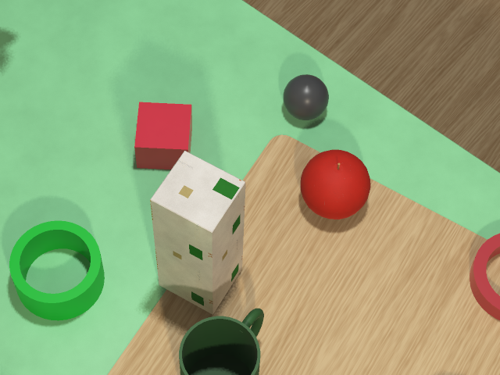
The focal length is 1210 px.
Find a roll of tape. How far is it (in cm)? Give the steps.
Pixel: (48, 242)
Opposite edges: (42, 224), (73, 317)
Span in the image = √((73 - 42)² + (317 - 224)²) = 98 px
Actual span ≈ 10.7 cm
Depth = focal length · actual span / span in the image = 1210 · 10.7 / 98 = 132.1 cm
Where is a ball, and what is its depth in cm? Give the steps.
Pixel: (305, 97)
Opposite edges: (289, 113), (321, 81)
Span in the image = √((321 - 289)² + (113 - 81)²) = 45 px
Actual span ≈ 5.2 cm
Depth = focal length · actual span / span in the image = 1210 · 5.2 / 45 = 139.8 cm
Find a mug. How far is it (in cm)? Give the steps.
Pixel: (222, 346)
Opposite edges: (182, 341), (257, 341)
Span in the image = 257 - 182 = 75 px
Actual span ≈ 7.5 cm
Depth = focal length · actual span / span in the image = 1210 · 7.5 / 75 = 121.0 cm
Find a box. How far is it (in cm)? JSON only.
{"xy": [198, 231], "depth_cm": 115.9}
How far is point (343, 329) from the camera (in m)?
1.318
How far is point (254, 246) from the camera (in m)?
1.363
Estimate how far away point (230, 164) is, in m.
1.415
